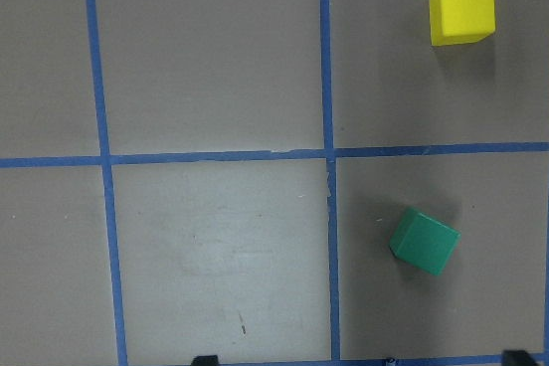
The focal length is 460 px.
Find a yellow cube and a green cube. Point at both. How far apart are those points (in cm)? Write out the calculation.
Yellow cube: pixel (461, 10), depth: about 42.6 cm
Green cube: pixel (424, 242), depth: about 45.2 cm
Difference across the image: about 21.9 cm
Depth difference = 45.2 - 42.6 = 2.6 cm
Total distance = sqrt(difference across the image^2 + depth difference^2) = sqrt(21.9^2 + 2.6^2) = 22.1 cm
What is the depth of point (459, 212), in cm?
50.0
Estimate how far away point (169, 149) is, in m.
0.489
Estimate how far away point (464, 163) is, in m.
0.493
